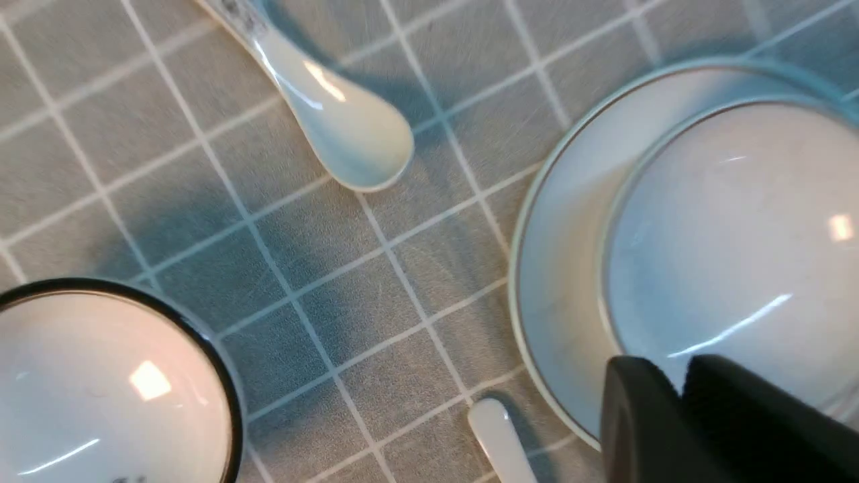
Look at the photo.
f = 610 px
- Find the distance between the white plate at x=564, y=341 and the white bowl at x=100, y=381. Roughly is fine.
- About 20 centimetres apart.
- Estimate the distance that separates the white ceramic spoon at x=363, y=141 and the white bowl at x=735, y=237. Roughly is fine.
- Close to 18 centimetres.
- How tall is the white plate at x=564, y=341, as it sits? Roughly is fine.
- It stands 2 centimetres high.
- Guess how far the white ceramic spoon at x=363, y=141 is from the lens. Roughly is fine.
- Maybe 26 centimetres.
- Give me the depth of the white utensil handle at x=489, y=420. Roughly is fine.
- 28 centimetres.
